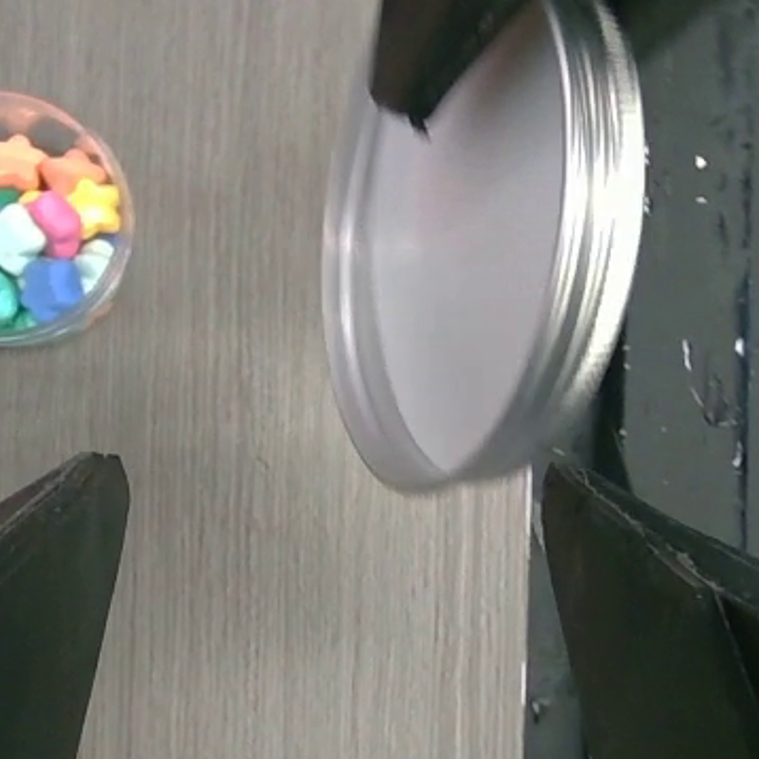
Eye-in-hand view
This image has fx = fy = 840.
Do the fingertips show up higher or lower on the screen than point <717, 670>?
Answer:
higher
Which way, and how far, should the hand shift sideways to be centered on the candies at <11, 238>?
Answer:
10.8 cm left
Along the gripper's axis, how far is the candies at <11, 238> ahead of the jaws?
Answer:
approx. 13.1 cm
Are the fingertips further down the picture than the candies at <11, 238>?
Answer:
yes
